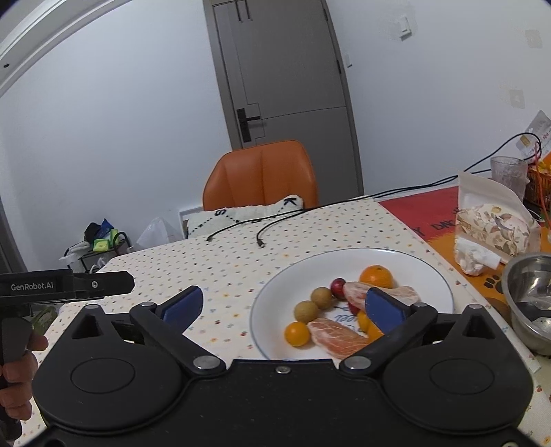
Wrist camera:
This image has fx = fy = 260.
lens-to-point (x=181, y=262) distance: 48.9 centimeters
point (x=332, y=307) depth estimate: 28.1 centimeters
line length point (x=163, y=94) to point (x=234, y=384): 191.0 centimeters
